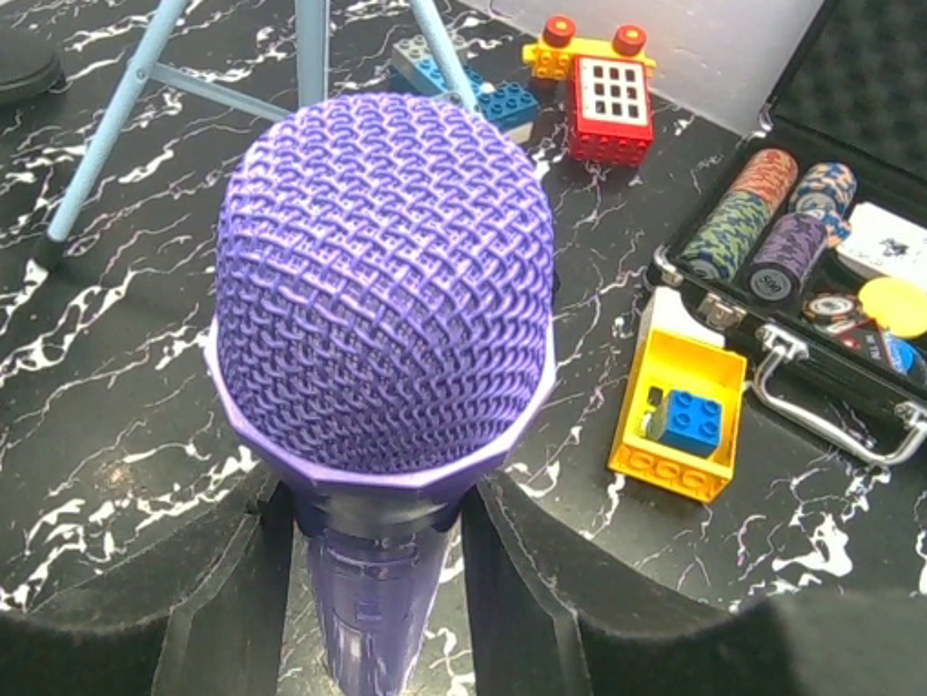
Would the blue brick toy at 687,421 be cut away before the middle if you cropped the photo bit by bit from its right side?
yes
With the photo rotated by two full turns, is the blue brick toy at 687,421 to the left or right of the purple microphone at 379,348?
right
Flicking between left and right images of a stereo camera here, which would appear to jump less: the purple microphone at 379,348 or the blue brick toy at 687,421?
the blue brick toy
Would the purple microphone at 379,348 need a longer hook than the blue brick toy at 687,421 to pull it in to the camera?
no
